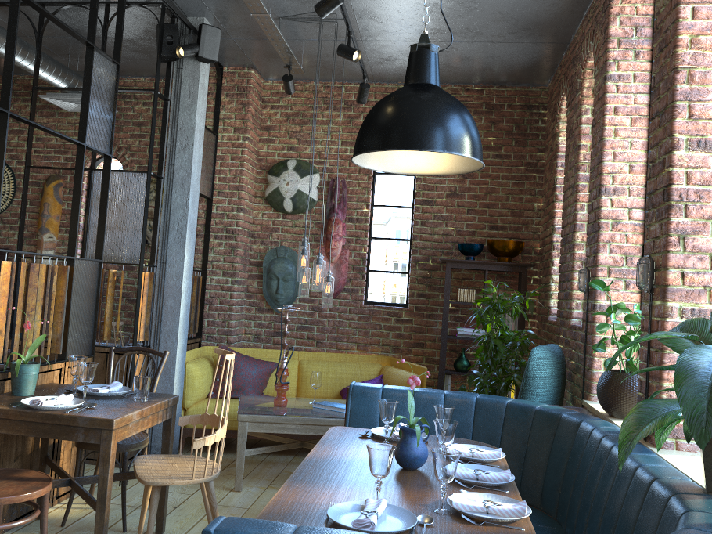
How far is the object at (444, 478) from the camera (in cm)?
220.8
